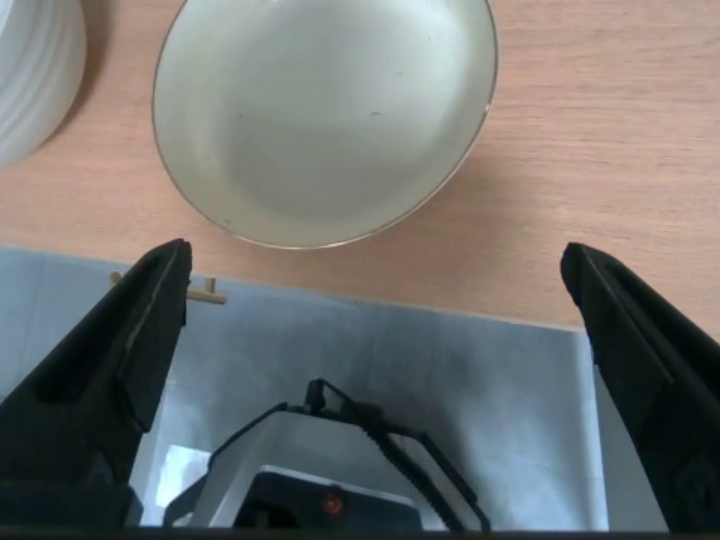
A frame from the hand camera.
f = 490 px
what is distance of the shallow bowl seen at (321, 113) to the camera 23.2 centimeters
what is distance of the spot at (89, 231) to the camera 24.7 centimeters
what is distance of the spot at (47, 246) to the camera 25.0 centimeters
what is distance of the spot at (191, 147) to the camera 22.7 centimeters
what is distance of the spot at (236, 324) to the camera 102.2 centimeters
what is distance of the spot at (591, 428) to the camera 85.4 centimeters
